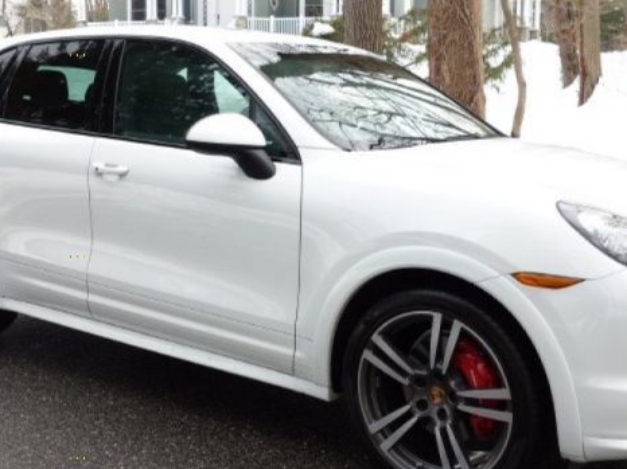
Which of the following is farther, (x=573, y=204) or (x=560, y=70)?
(x=560, y=70)

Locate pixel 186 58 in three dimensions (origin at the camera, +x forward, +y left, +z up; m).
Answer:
(3.98, 0.60, 0.83)

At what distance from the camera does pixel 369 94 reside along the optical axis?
13.1ft

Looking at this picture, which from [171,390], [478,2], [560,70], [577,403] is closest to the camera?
[577,403]

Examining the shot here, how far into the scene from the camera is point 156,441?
372cm

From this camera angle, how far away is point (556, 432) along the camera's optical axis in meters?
2.93

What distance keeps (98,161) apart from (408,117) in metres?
1.48

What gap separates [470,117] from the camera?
14.6ft

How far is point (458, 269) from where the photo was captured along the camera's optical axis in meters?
2.94

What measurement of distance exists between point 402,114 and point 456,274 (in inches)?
48.6

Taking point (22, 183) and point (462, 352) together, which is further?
point (22, 183)

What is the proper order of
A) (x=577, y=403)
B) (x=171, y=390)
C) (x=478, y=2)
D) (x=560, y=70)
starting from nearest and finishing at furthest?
(x=577, y=403) → (x=171, y=390) → (x=478, y=2) → (x=560, y=70)

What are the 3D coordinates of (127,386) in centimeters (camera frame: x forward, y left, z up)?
(438, 94, -77)

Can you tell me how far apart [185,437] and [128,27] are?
2.05 m

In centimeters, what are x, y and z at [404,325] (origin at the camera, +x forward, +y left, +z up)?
(315, -34, -34)

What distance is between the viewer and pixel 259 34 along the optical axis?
14.0ft

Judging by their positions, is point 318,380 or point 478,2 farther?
point 478,2

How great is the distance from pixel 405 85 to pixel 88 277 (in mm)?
1862

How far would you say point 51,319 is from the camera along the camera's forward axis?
14.4 feet

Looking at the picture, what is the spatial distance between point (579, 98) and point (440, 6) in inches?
382

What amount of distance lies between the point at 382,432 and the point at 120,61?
2.21 meters

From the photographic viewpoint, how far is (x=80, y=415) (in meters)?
3.99

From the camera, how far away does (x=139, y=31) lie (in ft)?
13.7
